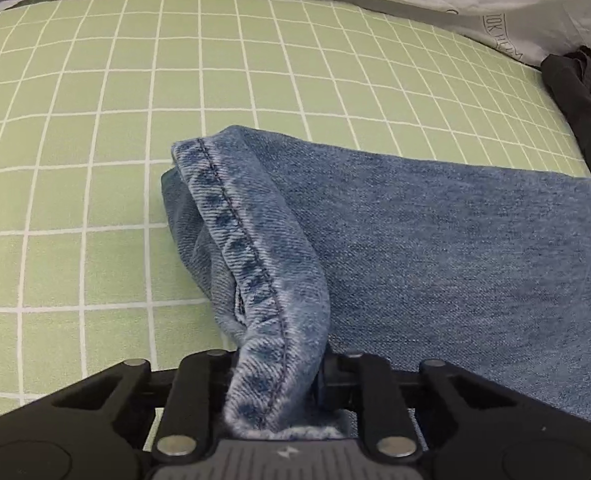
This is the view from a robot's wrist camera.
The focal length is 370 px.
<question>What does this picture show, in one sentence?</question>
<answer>It shows a wrist or hand-held camera's view of a black gripper at the hem of some blue denim laid on a pale green cloth with white lines.</answer>
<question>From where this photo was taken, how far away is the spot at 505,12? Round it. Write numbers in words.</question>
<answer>Forty centimetres.</answer>
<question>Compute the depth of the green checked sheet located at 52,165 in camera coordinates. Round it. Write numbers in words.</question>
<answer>Twenty centimetres.</answer>
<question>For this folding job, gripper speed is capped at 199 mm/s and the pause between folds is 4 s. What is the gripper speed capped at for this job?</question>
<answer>The gripper speed is capped at 199 mm/s.</answer>
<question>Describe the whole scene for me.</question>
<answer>A piece of blue denim with a stitched, folded edge lies on a light green fabric with a white grid pattern. A black gripper is at the bottom of the view, with the denim's edge between its two sides. Part of a pale grey item with some printing and a dark item show at the top right.</answer>
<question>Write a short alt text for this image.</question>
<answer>A black gripper at the stitched edge of a blue denim item on a green and white checked fabric.</answer>
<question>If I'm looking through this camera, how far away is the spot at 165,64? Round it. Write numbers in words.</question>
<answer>Twenty-seven centimetres.</answer>
